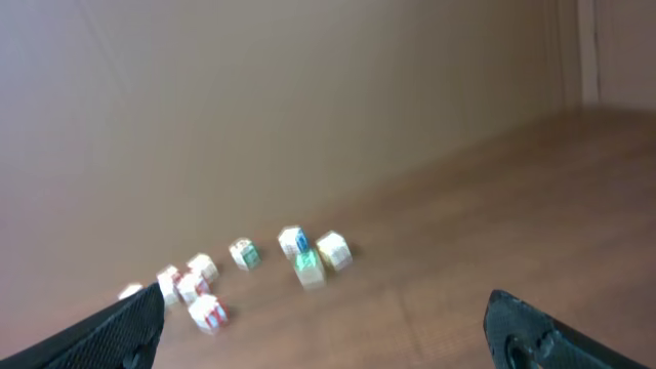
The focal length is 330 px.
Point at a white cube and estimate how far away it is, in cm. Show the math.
Position in the image: (208, 313)
Endpoints: (197, 299), (219, 327)
Span in pixels = sqrt((219 - 197)**2 + (327 - 299)**2) = 36 px
Physical span ~ 4.7 cm
Distance from the camera = focal length * physical span / span in pixels = 330 * 4.7 / 36 = 43.1 cm
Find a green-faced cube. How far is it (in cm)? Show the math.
Position in the image: (309, 267)
Endpoints: (303, 253), (316, 286)
Span in pixels = sqrt((316 - 303)**2 + (286 - 253)**2) = 35 px
Physical span ~ 4.6 cm
Distance from the camera = focal length * physical span / span in pixels = 330 * 4.6 / 35 = 43.4 cm
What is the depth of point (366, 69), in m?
0.577
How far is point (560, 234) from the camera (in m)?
0.354
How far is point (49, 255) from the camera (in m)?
0.632
